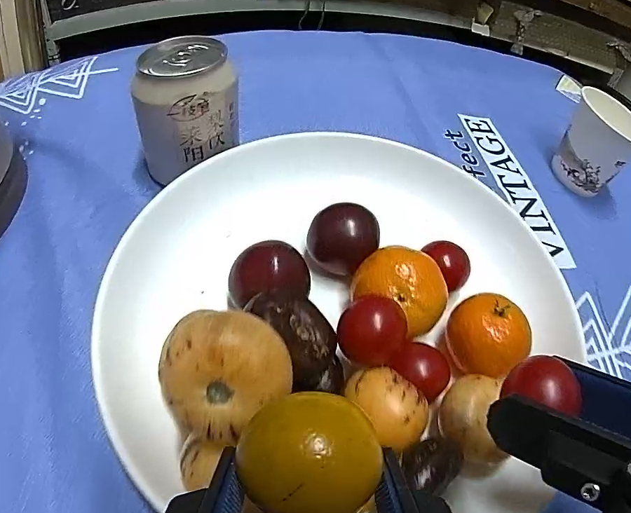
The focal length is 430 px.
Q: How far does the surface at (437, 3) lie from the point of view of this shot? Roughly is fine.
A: 106 cm
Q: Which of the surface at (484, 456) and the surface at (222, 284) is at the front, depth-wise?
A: The surface at (484, 456)
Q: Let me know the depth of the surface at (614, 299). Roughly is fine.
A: 27 cm
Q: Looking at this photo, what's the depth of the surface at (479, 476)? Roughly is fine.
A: 18 cm
